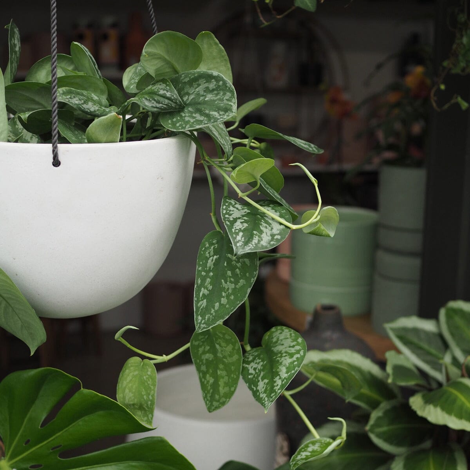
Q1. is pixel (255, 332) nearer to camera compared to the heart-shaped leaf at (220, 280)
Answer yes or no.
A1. no

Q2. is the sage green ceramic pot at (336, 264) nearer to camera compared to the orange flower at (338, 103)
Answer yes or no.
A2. yes

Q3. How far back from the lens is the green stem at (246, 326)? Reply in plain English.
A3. The green stem at (246, 326) sits about 899 millimetres away.

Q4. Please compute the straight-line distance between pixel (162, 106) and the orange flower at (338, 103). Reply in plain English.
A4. Somewhere around 1364 millimetres.

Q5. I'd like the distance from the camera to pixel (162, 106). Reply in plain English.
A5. Looks like 838 millimetres.

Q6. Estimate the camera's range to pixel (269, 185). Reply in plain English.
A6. Maybe 875 millimetres.

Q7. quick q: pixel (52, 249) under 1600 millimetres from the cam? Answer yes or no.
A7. yes

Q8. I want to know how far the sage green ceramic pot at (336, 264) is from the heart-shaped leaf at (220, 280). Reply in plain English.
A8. It comes to 811 millimetres.

